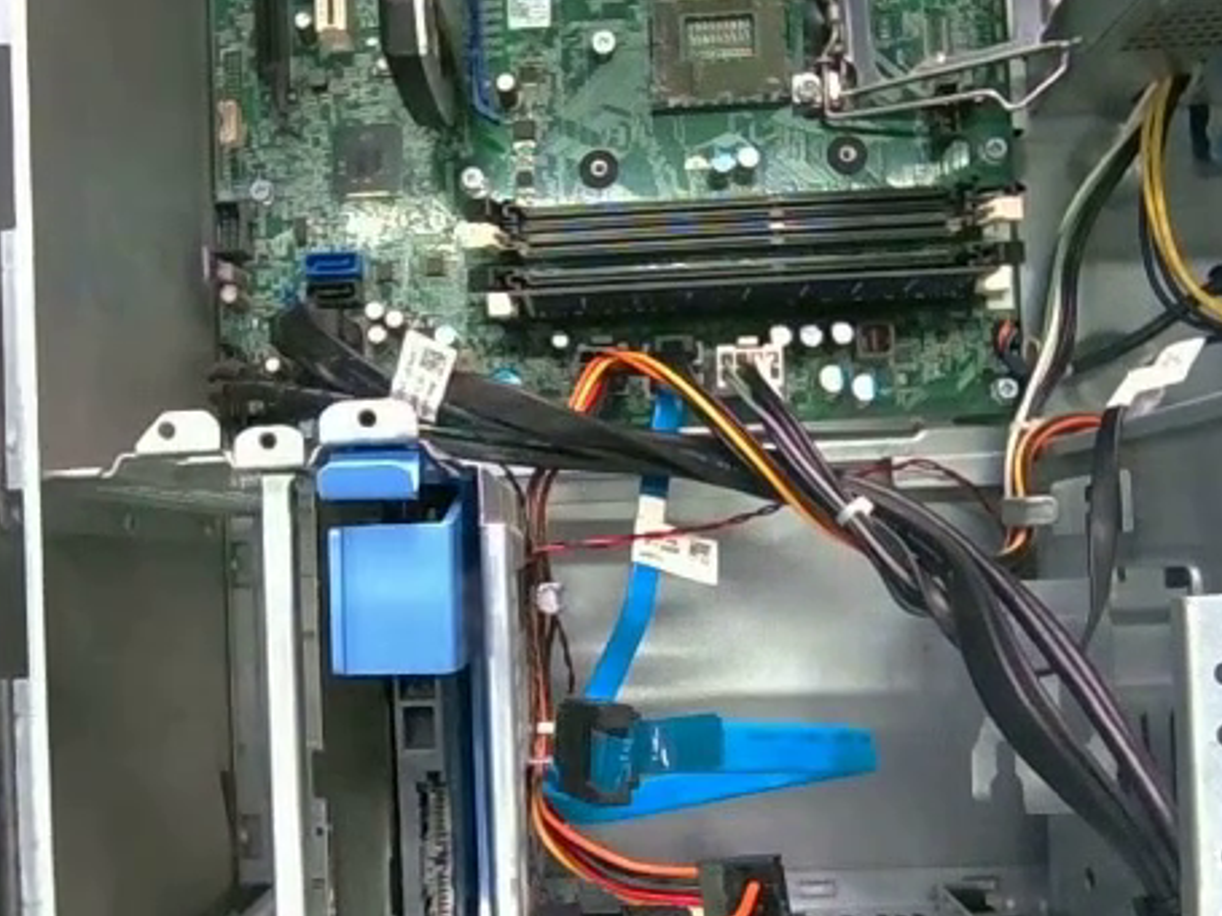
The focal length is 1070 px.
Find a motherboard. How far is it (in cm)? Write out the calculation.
Position in the image: (538, 130)
Edges: (216, 157), (1013, 157)
Size in the image = 1013 - 216 = 797 px
True size ≈ 24.3 cm
Distance = focal length * true size / size in the image = 1070 * 24.3 / 797 = 32.6 cm
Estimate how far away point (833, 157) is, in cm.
32.0
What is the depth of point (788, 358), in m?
0.320
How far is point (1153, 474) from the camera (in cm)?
24.3
